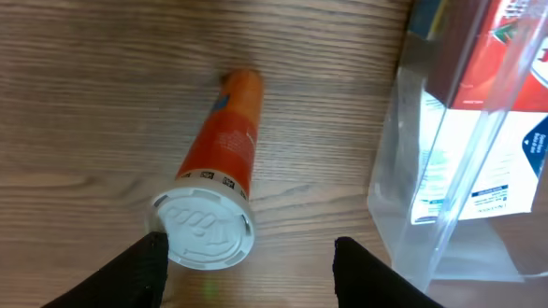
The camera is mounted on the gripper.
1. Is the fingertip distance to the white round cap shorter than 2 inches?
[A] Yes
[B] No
[A]
